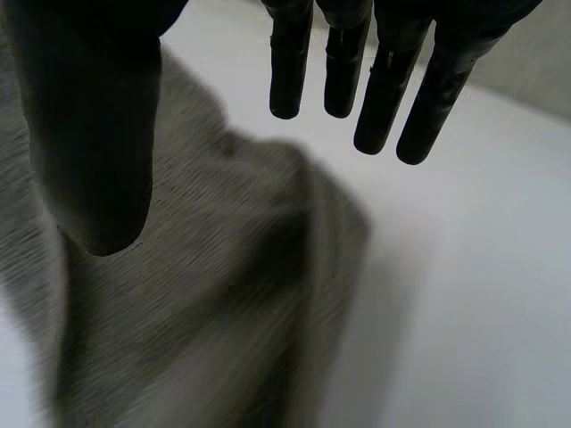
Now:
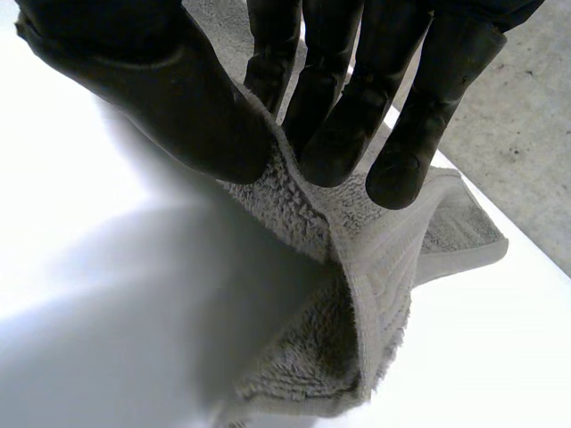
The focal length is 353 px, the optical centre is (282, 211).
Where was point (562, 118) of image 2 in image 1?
out of view
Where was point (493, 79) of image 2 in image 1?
out of view
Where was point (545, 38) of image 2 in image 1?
out of view
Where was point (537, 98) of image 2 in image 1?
out of view
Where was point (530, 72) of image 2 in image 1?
out of view
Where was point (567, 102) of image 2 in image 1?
out of view
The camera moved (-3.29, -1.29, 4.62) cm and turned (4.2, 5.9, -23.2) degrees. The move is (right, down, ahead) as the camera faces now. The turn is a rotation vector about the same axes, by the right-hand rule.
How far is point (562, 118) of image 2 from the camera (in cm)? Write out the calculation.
Same point in image 1: out of view, so can't triangulate
Estimated depth ~ 50.2 cm
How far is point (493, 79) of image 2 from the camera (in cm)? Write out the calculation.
Same point in image 1: out of view, so can't triangulate
Estimated depth ~ 54.7 cm
